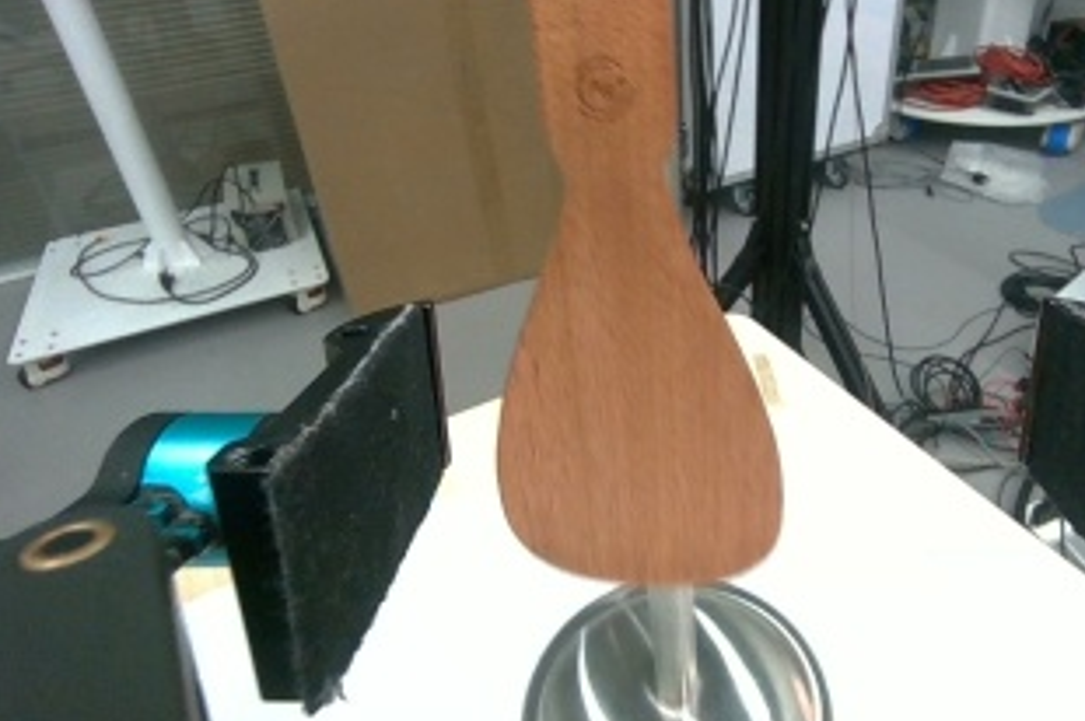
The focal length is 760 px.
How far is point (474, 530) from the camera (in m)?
0.466
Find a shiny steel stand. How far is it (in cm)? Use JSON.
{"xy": [677, 659], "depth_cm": 33.3}
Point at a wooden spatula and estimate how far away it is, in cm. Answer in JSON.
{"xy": [677, 446], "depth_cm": 18.4}
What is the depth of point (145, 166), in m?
1.765
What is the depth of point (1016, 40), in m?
2.758
